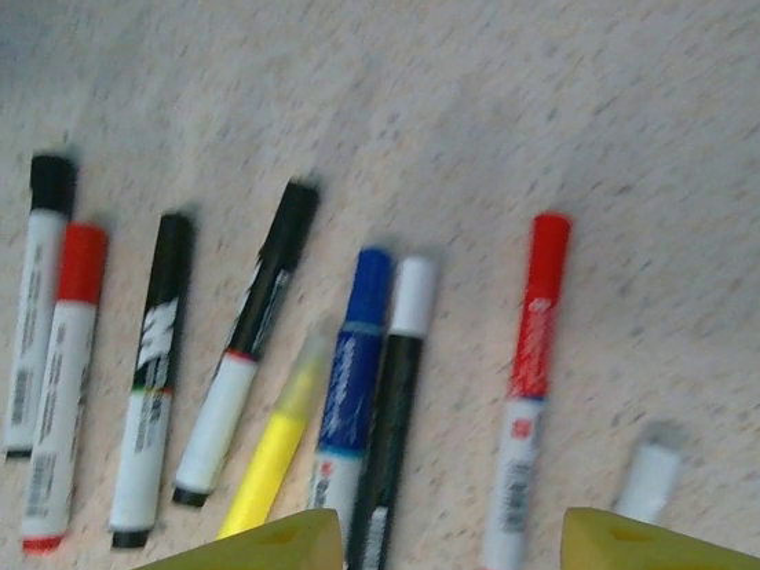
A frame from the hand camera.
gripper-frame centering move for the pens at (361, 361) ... 1.3 inches left, then 1.2 inches down
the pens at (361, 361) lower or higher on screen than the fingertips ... higher
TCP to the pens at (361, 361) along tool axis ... 4.6 inches
